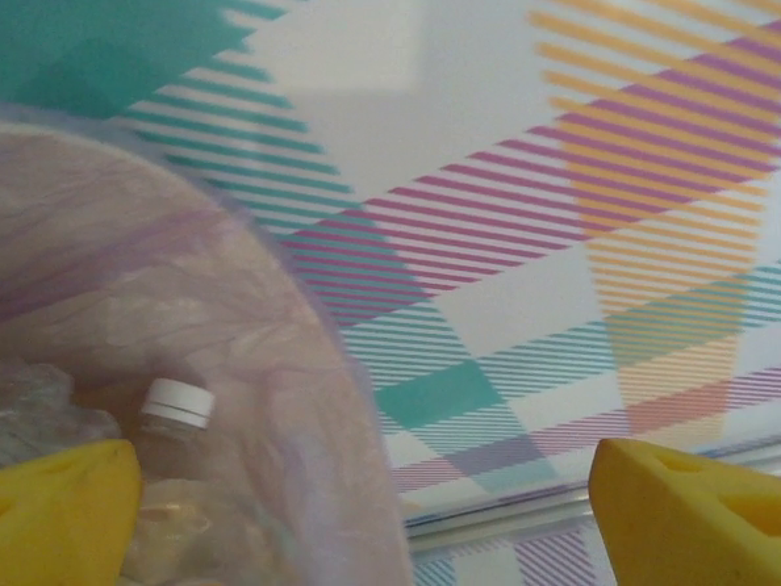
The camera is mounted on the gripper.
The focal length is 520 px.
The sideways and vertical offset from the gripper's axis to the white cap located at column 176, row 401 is 0.087 m left and 0.088 m down.
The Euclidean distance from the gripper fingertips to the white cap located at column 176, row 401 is 0.175 m.
